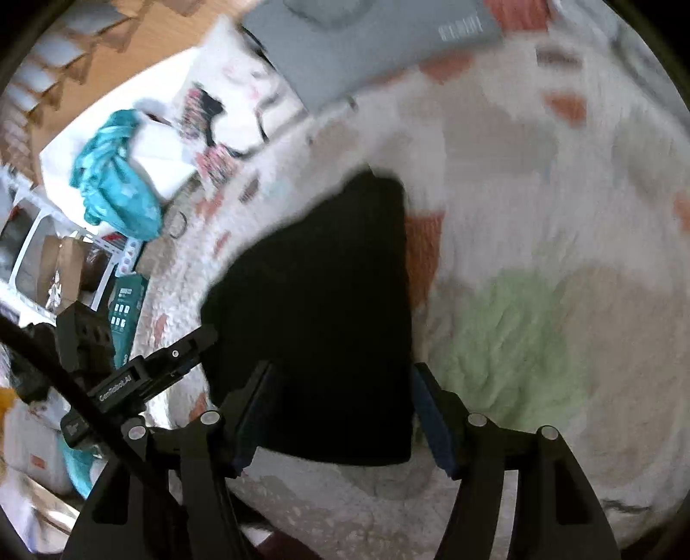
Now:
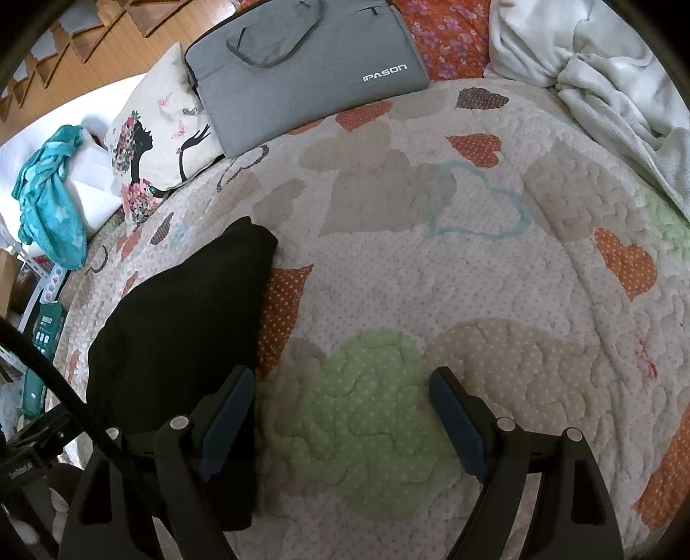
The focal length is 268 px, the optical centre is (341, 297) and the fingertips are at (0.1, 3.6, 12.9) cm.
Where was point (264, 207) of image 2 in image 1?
[375, 155]
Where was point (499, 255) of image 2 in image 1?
[605, 207]
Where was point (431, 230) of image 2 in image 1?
[546, 178]
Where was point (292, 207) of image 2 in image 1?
[407, 153]
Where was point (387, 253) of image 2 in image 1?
[513, 196]
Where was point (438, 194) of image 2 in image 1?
[545, 145]
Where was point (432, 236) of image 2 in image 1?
[548, 183]
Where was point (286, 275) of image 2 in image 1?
[419, 218]
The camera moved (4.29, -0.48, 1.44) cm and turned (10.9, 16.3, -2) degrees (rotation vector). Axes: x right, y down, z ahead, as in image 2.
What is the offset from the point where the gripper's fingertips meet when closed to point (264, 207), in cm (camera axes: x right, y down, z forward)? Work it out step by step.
Match in image 1: (375, 155)
Lens distortion: too large to triangulate
Depth ≈ 25.6 cm
Right of the camera ≈ -7.9 cm
Down from the camera ≈ -9.2 cm
From the fingertips = (right, down, depth) - fingertips = (-7.9, -9.2, 25.6) - (0.1, 3.6, 12.9) = (-8.0, -12.8, 12.7) cm
Between the fingers? no
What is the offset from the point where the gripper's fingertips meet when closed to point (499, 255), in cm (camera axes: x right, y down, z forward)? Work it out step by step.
Match in image 1: (605, 207)
Lens distortion: too large to triangulate
Depth ≈ 13.7 cm
Right of the camera ≈ 9.4 cm
Down from the camera ≈ -2.5 cm
From the fingertips = (right, down, depth) - fingertips = (9.4, -2.5, 13.7) - (0.1, 3.6, 12.9) = (9.3, -6.1, 0.8) cm
Between the fingers? no
